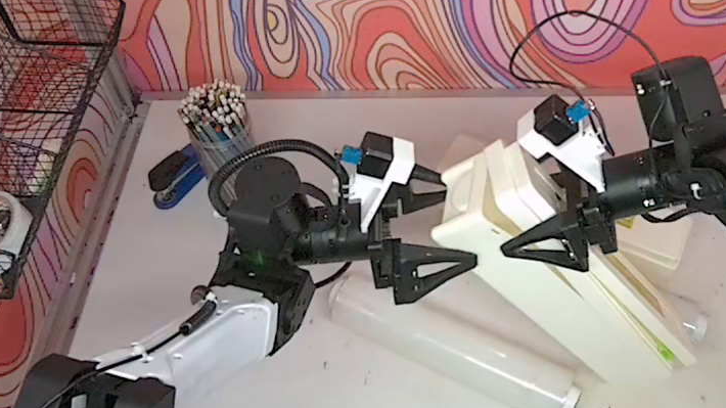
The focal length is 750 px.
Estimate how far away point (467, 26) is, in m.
1.175
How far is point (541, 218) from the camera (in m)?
0.667
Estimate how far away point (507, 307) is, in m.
0.760
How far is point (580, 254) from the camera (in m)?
0.667
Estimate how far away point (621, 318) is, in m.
0.768
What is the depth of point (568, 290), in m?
0.737
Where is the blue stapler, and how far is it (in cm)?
(175, 173), 107.3 cm
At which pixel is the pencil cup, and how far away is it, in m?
(215, 116), 0.950 m
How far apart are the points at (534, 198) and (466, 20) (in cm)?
57.6
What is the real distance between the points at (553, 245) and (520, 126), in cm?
11.6
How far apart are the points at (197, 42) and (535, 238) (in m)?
0.752
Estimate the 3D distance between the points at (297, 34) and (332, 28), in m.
0.058
